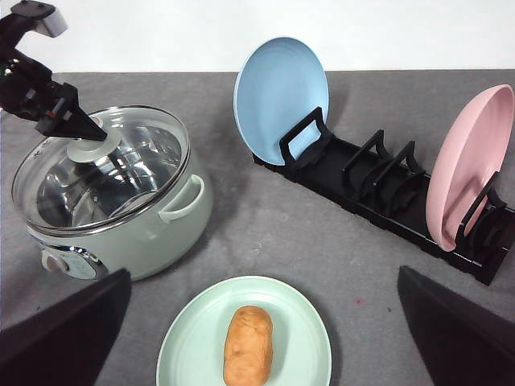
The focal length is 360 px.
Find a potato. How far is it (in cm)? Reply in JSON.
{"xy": [247, 344], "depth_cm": 39.2}
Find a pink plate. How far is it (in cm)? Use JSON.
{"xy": [475, 164], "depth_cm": 49.0}
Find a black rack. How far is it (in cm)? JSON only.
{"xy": [379, 188], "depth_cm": 50.1}
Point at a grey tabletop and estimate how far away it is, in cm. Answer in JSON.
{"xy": [265, 234], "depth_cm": 55.1}
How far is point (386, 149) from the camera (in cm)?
62.9
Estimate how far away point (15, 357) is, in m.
0.07
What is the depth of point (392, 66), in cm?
78.3
